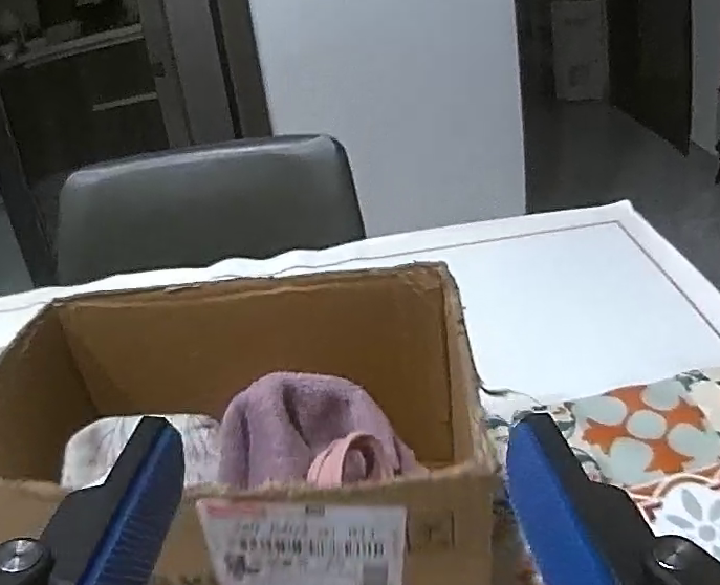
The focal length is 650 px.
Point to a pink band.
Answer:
(350, 460)

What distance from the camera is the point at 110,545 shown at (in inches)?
3.31

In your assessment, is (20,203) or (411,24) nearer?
(411,24)

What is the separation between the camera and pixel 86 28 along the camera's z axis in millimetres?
3239

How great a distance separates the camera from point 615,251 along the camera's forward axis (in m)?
0.605

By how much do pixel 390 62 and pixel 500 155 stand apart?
1.151ft

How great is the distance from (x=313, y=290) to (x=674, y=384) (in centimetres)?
28.1

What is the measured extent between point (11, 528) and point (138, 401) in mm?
150

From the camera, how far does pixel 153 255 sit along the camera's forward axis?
71.7 cm

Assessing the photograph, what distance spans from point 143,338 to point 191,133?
1402 millimetres

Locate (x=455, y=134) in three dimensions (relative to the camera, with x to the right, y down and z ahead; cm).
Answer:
(22.5, -36.7, 147.2)

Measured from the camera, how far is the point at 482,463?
0.207 m

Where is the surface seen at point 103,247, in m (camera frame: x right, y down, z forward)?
(-0.302, -0.050, 0.720)

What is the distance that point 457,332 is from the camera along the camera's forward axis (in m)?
0.274

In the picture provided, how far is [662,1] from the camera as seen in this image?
100.43 inches

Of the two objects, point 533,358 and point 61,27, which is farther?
point 61,27

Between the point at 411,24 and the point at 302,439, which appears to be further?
the point at 411,24

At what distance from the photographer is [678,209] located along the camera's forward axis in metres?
2.195
